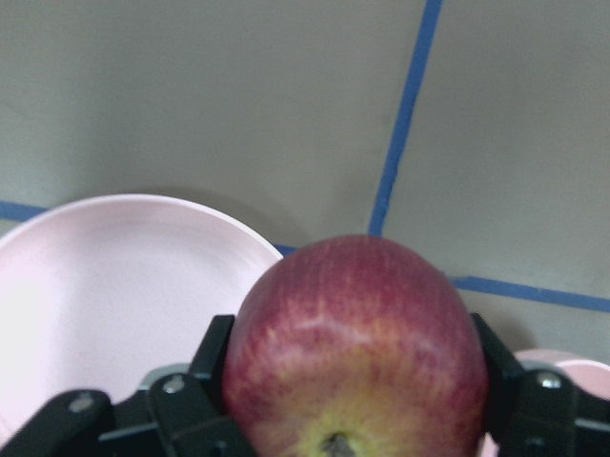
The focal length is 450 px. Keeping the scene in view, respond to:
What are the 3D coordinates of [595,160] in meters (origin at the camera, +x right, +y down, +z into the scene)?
(0.190, -0.045, 0.299)

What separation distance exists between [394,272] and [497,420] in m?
0.046

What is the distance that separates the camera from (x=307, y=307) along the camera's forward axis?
113 millimetres

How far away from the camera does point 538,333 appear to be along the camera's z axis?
31.5 centimetres

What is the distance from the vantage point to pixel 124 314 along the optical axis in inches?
10.09

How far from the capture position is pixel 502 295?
0.998ft

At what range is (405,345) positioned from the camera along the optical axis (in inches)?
4.24

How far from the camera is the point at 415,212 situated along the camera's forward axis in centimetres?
28.3

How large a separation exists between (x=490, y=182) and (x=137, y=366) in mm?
246

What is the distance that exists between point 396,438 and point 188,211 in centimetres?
16.4

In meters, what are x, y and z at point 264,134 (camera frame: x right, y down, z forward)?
(-0.028, -0.053, 0.258)

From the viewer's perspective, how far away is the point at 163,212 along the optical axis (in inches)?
9.28

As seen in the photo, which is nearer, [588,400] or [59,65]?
[588,400]

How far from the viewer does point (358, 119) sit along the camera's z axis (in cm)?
26.6

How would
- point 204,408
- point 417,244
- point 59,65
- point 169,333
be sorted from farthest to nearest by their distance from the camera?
point 417,244
point 169,333
point 59,65
point 204,408

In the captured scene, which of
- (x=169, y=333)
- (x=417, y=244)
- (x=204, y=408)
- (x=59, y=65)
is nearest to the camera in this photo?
(x=204, y=408)

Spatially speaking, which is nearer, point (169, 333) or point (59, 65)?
point (59, 65)

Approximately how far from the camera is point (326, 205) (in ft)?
0.891

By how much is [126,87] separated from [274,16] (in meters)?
0.090

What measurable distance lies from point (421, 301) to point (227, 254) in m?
0.157

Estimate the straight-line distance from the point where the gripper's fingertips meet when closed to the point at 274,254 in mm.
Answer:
91

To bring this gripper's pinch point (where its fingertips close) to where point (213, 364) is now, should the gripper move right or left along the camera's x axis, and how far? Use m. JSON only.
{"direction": "left", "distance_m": 0.038}

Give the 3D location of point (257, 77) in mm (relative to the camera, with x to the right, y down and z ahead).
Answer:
(-31, -84, 252)

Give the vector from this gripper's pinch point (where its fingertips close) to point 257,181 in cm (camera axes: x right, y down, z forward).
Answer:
(-4.4, -6.5, 10.3)

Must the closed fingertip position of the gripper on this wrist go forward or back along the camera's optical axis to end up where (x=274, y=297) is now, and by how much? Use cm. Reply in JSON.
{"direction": "back", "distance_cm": 4.0}

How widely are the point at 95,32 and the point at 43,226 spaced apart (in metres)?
0.105

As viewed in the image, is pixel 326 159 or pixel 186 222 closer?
pixel 186 222
